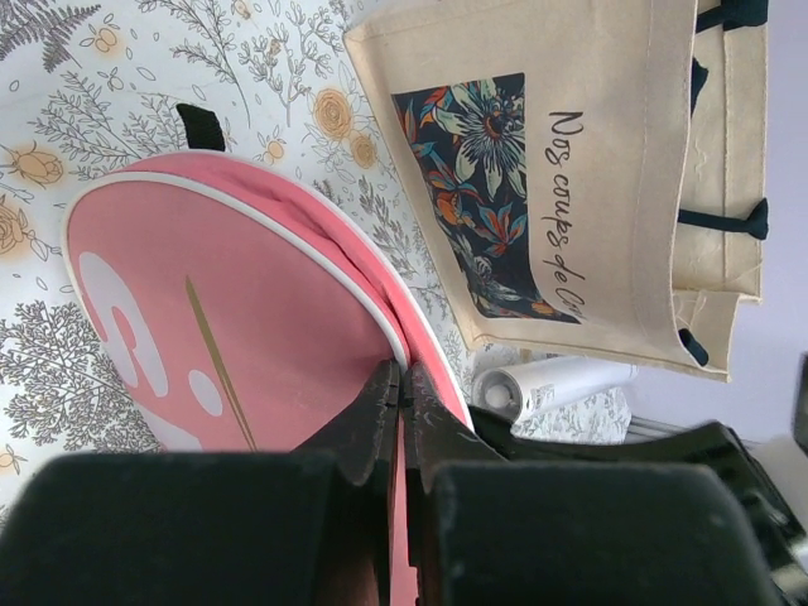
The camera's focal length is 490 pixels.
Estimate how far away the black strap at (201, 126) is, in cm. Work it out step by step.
Actual span ≈ 2.3 cm
Edges: (185, 132), (218, 121)
Apparent span = √((218 - 185)² + (132 - 121)²) = 35 px
Depth = focal length · actual span / apparent span = 490 · 2.3 / 35 = 32.2 cm
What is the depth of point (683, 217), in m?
0.436
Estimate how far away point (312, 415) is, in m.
0.170
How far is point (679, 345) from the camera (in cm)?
31.7
